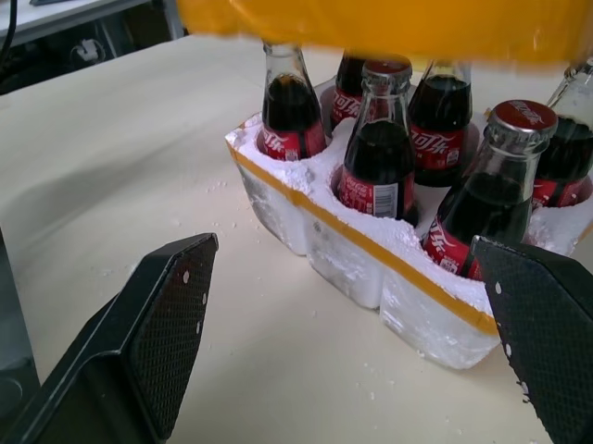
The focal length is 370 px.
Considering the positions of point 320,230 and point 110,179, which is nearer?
point 320,230

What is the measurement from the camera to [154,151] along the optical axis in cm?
48.0

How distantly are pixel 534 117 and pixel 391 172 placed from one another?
78mm

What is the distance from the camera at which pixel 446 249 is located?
0.664ft

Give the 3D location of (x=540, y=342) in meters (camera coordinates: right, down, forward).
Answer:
(0.050, 0.025, 0.073)

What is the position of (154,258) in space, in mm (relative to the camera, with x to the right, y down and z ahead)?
(-29, 8, 77)

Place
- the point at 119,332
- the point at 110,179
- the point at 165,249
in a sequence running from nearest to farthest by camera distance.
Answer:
the point at 119,332, the point at 165,249, the point at 110,179

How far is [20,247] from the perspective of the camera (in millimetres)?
382

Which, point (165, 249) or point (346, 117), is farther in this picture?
point (346, 117)

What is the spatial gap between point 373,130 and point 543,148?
0.084 m

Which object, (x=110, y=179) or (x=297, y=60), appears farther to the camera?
(x=110, y=179)

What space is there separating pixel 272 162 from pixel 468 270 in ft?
0.496

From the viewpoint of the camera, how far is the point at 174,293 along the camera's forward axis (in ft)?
0.237

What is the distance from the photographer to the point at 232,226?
0.374 metres

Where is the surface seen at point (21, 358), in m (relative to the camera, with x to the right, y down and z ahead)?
(-0.224, 0.114, 0.300)

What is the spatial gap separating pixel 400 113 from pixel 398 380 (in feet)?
0.604

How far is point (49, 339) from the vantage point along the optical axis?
30.8cm

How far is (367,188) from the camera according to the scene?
9.00 inches

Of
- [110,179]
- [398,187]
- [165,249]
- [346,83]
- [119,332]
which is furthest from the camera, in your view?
[110,179]

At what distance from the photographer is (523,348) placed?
0.258 ft

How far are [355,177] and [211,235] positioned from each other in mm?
150

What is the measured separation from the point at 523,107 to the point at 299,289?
0.701 feet

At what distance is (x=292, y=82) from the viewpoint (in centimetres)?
25.8
